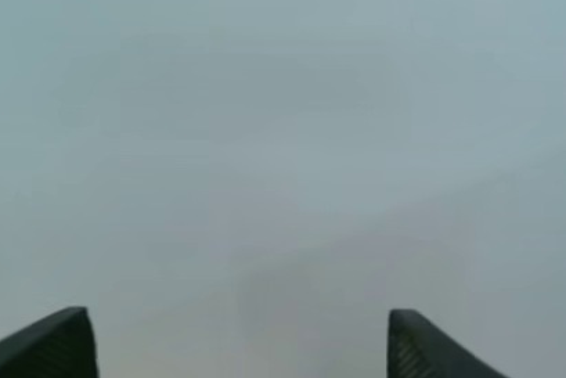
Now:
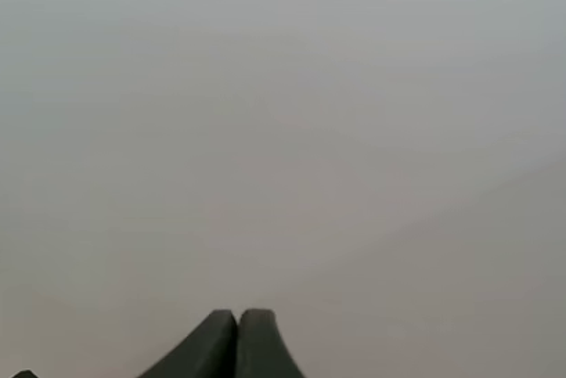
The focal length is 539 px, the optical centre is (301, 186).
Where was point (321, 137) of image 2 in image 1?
[324, 9]
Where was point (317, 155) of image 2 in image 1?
[318, 48]
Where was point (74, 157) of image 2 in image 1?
out of view
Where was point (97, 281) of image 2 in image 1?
[3, 252]
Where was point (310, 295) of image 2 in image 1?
[323, 276]
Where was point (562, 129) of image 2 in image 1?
out of view
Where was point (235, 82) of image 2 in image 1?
out of view
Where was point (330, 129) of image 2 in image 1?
out of view
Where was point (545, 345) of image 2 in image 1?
out of view
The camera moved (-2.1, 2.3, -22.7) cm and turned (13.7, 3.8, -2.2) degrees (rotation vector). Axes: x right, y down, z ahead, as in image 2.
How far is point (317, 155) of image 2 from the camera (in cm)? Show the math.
Match in image 1: (318, 48)
Lens distortion: small
Corrected for the turn = (318, 48) rotated by (-13.7, -3.8, 2.2) degrees = (285, 180)
Disparity in x = 285 - 317 = -32 px
Pixels from centre = 285 - 301 = -16 px
Depth = (focal length · move right - pixels from centre · move ahead) / disparity = (539 · (-2.1) - (-16) · (-22.7)) / (-32) = (-1131.9 - 363.2) / (-32) = -1495.1 / (-32) = 46.7 cm
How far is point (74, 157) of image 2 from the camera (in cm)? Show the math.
Match in image 1: out of view, so can't triangulate
Estimated depth ≈ 49.3 cm
